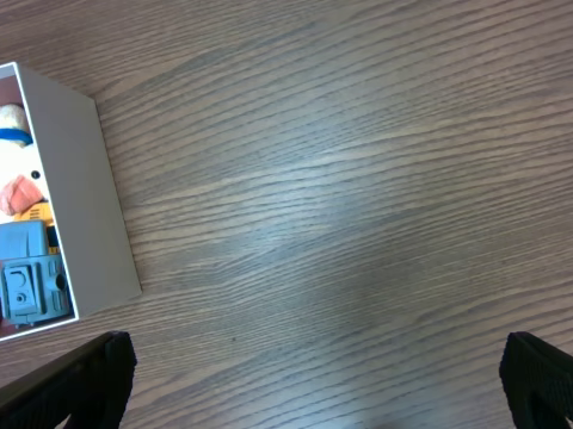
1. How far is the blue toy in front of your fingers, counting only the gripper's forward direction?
Approx. 16.8 cm.
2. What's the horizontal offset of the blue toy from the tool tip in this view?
Left 21.4 cm.
